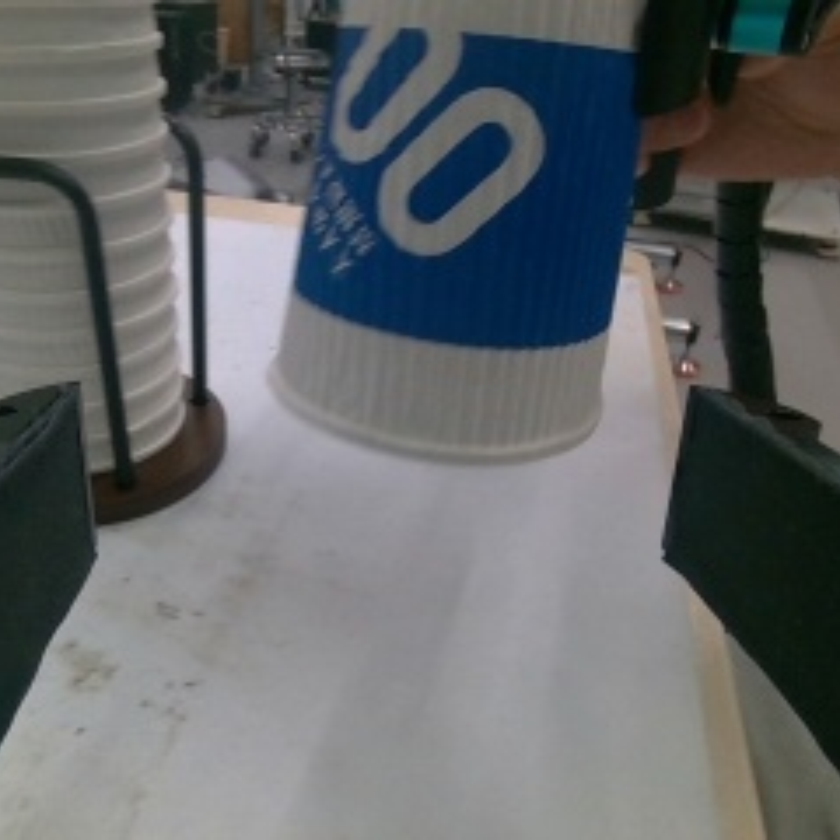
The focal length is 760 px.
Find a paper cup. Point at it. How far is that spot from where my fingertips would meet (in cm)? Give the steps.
Where the fingertips would meet: pixel (376, 469), depth: about 11.4 cm
Paper cup: pixel (467, 208), depth: about 12.9 cm
Ahead = object depth - fingertip depth = 12.9 - 11.4 = 1.5 cm
Right of the fingertips: about 1.7 cm
Down from the fingertips: about -4.3 cm
Distance = sqrt(ahead^2 + right^2 + down^2) = sqrt(1.5^2 + 1.7^2 + (-4.3)^2) = 4.9 cm
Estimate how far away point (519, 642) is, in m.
0.239
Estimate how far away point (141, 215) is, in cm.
25.2
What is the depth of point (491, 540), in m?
0.279
